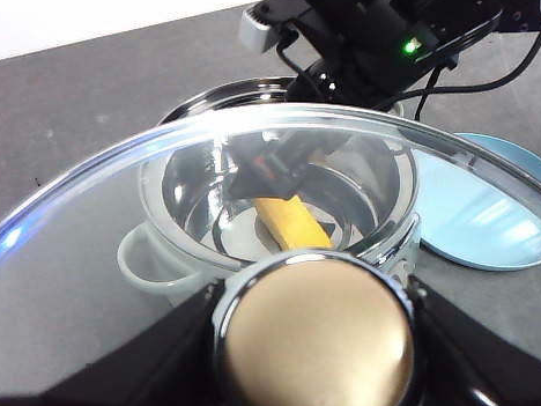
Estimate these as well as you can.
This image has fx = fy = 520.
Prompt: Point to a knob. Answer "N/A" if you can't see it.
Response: (316, 352)

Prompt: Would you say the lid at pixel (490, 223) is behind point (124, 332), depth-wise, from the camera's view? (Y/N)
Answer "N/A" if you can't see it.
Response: Y.

